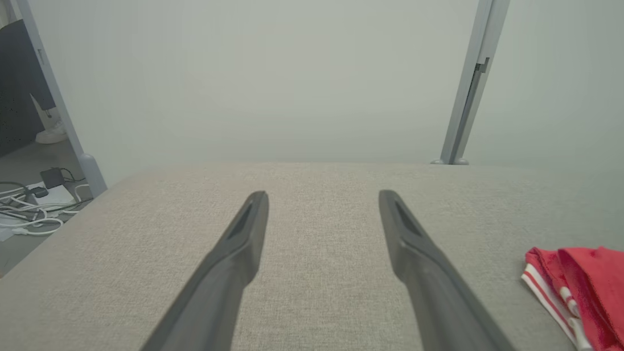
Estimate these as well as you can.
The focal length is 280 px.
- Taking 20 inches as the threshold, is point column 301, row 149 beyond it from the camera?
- Yes
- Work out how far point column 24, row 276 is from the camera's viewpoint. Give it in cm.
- 26.5 centimetres
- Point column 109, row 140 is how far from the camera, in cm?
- 76.1 centimetres
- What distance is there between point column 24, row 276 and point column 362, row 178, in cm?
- 38.6 centimetres
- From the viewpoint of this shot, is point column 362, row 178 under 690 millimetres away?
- Yes
